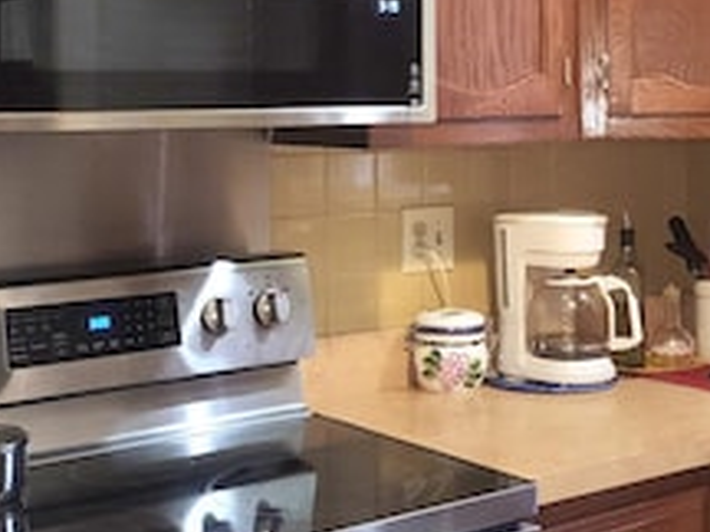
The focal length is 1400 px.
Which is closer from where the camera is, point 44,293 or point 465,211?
point 44,293

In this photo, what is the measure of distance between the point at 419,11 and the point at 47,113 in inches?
22.2

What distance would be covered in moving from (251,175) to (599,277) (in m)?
0.62

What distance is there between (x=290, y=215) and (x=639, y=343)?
0.66 meters

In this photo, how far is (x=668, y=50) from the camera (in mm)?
2270

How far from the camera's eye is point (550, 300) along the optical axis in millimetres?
2424

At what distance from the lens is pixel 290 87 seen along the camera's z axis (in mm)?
1832

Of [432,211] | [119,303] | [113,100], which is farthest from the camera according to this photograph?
[432,211]

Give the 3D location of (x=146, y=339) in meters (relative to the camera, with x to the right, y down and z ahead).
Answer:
(-0.30, 0.11, 2.07)

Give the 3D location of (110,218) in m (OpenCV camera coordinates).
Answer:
(-0.36, -0.07, 2.07)

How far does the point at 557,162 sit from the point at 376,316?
0.49m

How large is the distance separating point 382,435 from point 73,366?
1.51 feet

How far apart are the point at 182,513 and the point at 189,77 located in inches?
21.1

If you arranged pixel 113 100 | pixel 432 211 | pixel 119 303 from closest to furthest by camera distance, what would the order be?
pixel 113 100 → pixel 119 303 → pixel 432 211

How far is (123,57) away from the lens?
66.6 inches

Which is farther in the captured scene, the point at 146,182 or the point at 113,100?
the point at 146,182

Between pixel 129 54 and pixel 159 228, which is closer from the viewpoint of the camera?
pixel 129 54

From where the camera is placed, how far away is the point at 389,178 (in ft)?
7.89

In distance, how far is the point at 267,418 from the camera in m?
2.19

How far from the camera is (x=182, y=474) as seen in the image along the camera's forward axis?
193 centimetres

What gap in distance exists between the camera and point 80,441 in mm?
2016

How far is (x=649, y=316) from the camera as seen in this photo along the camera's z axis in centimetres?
259

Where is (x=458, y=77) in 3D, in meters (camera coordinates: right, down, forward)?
(0.16, -0.29, 2.13)
